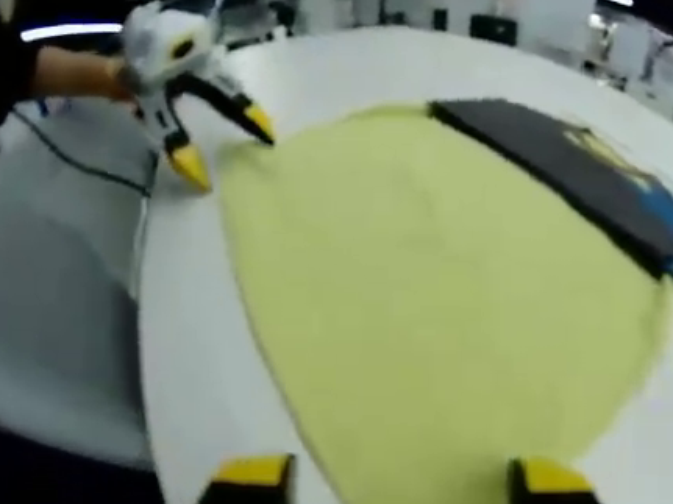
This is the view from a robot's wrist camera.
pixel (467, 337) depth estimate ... 13.8 cm
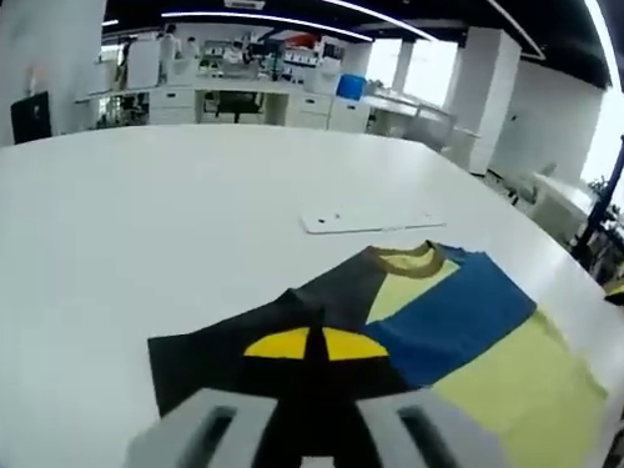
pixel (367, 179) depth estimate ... 59.8 cm
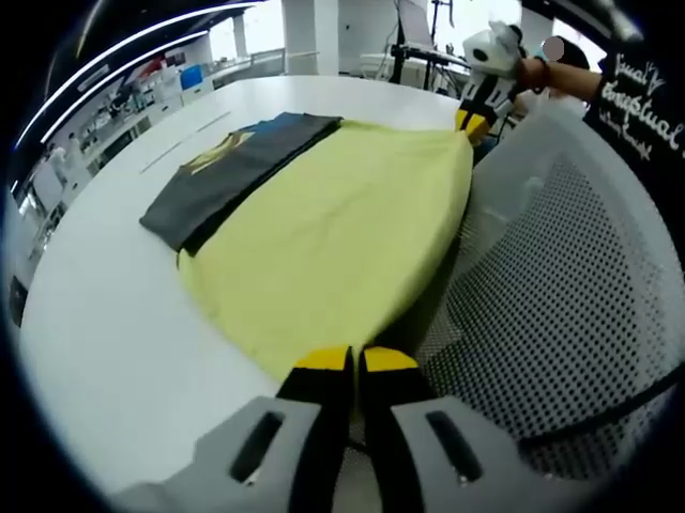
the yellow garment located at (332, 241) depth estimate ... 18.9 cm
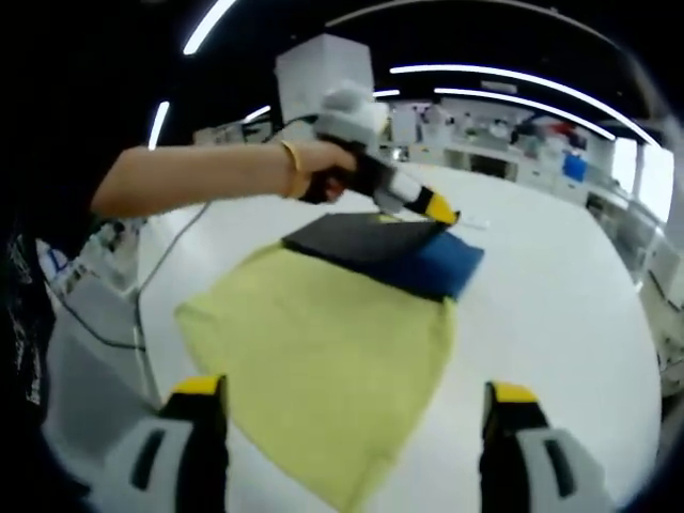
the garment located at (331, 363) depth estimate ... 20.3 cm
